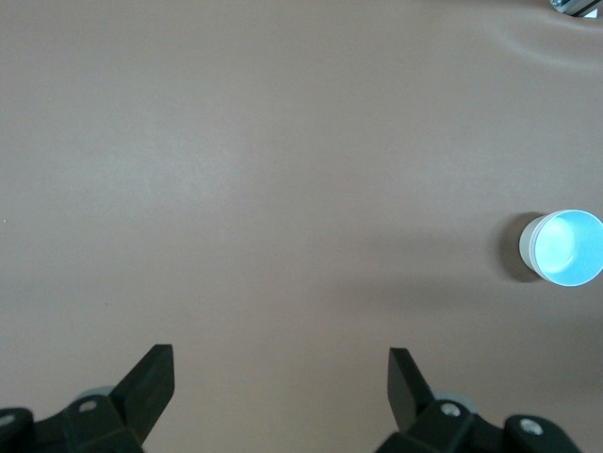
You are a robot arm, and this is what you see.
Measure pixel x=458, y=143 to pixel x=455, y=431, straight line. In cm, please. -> 58
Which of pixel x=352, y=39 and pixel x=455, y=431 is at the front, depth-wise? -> pixel x=455, y=431
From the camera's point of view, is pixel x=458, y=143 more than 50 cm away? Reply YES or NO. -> YES.
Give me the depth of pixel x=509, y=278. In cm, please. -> 62
